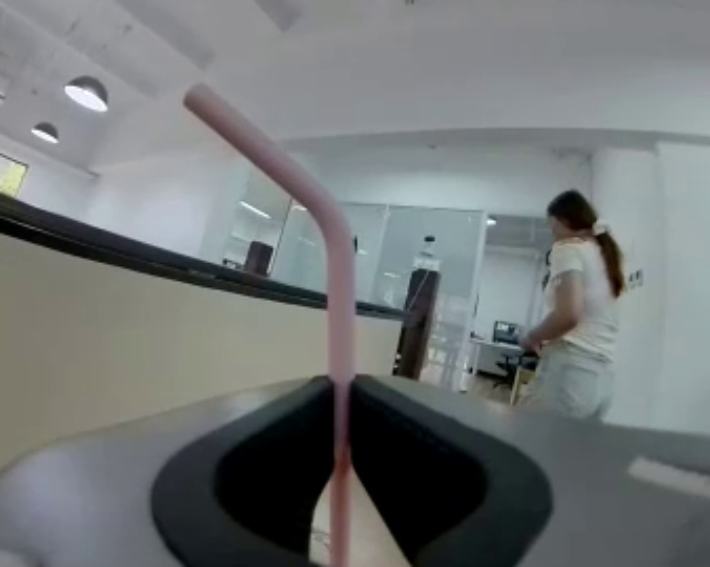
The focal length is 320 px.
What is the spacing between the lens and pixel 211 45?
10.184 feet

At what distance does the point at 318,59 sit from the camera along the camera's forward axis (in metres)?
2.53

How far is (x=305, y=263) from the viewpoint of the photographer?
15.023 ft

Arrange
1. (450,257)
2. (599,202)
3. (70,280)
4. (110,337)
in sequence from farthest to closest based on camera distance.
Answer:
(450,257) → (599,202) → (110,337) → (70,280)

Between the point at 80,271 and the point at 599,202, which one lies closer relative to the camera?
the point at 80,271

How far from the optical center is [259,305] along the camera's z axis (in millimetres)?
546

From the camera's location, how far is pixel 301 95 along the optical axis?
2.53 m

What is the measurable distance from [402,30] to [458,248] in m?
2.46

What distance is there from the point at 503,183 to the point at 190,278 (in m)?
3.83

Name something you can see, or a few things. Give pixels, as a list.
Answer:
- straw (339,383)

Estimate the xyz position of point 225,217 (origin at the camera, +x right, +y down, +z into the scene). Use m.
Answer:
(-1.484, -0.730, 3.404)

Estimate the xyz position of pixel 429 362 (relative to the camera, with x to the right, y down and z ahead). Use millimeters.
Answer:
(854, 922, 3646)

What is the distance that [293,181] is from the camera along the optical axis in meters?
0.10

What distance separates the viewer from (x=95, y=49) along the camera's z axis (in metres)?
2.82

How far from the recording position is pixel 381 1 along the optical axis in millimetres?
2119

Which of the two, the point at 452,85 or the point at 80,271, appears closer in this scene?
the point at 80,271

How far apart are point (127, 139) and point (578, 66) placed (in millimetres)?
6192

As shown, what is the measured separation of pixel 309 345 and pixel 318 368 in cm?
7.4
